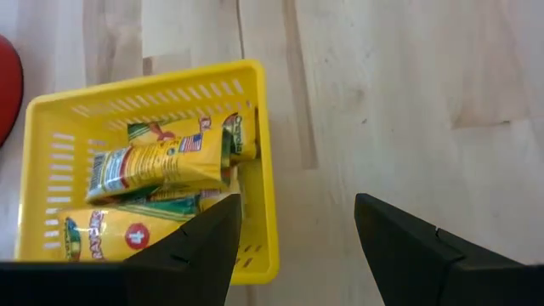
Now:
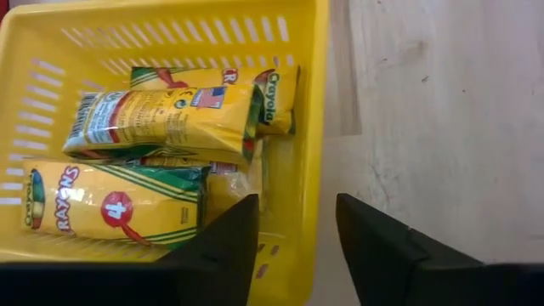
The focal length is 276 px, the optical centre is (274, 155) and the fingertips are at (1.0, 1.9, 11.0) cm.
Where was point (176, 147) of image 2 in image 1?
[172, 183]
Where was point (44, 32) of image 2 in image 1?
[58, 111]
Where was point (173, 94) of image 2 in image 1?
[164, 145]
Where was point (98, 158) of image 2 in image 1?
[112, 202]
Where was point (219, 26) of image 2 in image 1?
[191, 90]
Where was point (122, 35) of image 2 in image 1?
[118, 104]
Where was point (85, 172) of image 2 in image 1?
[108, 213]
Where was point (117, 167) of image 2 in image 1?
[132, 206]
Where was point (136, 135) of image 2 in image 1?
[141, 180]
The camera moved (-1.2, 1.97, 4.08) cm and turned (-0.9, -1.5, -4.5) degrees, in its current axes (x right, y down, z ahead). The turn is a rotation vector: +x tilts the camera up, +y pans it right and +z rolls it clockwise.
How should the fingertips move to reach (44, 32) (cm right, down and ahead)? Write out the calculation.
Match in image 1: (58, 111)
Lens distortion: small
With the camera's turn undone = (58, 111) rotated by (0.9, 1.5, 4.5) degrees = (73, 91)
Shift in y = 91 − 32 = 59 px
Pixels from centre = 91 − 155 = -64 px
Depth = (focal length × move down − pixels from centre × move ahead) / shift = (276 × 1.97 − (-64) × 4.08) / 59 = (543.72 − (-261.12)) / 59 = 804.84 / 59 = 13.6 cm
Right of the camera ≈ -11.5 cm
Down from the camera ≈ -6.1 cm
From the fingertips = (right, down, depth) − fingertips = (-11.5, -6.1, 13.6) − (1.0, 1.9, 11.0) = (-12.5, -8.0, 2.6) cm
If I closed now, would that point be between the fingertips? no
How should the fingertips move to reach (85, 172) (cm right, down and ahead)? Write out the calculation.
Match in image 1: (108, 213)
Lens distortion: small
With the camera's turn undone = (108, 213) rotated by (0.9, 1.5, 4.5) degrees = (114, 195)
Shift in x = 114 − 85 = 29 px
Pixels from centre = 114 − 274 = -160 px
Depth = (focal length × move right − pixels from centre × move ahead) / shift = (276 × (-1.2) − (-160) × 4.08) / 29 = (-331.2 − (-652.8)) / 29 = 321.6 / 29 = 11.1 cm
Right of the camera = (x − centre x) × depth / focal length = (85 − 274) × 11.1 / 276 = -7.6 cm
Down from the camera = (y − centre y) × depth / focal length = (172 − 155) × 11.1 / 276 = 0.7 cm
From the fingertips = (right, down, depth) − fingertips = (-7.6, 0.7, 11.1) − (1.0, 1.9, 11.0) = (-8.6, -1.2, 0.1) cm
If I closed now, would that point be between the fingertips? no
